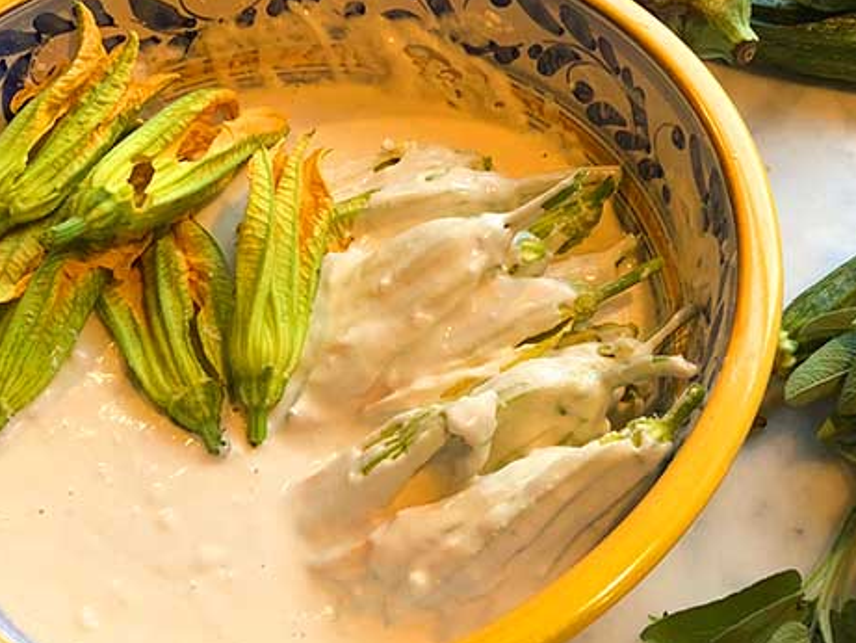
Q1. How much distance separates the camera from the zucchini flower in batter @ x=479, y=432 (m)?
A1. 0.558 meters

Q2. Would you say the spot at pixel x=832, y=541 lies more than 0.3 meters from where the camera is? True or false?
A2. true

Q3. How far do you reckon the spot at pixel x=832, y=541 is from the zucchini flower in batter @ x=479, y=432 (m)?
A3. 0.127 meters

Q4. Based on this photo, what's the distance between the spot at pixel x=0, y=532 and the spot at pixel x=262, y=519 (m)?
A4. 0.078 meters

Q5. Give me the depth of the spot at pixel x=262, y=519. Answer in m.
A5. 0.582 meters

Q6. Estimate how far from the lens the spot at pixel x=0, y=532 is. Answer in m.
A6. 0.579 meters

